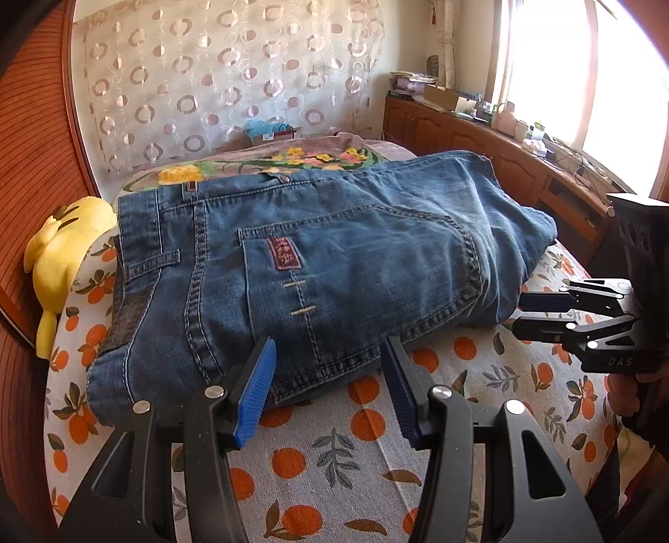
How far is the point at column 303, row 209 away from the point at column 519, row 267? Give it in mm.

201 mm

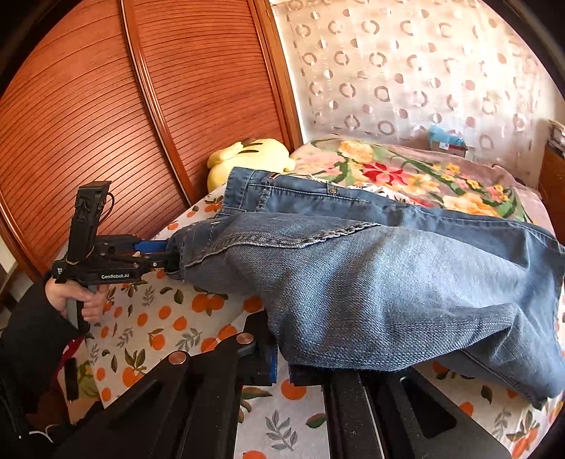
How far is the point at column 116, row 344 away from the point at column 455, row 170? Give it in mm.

1278 mm

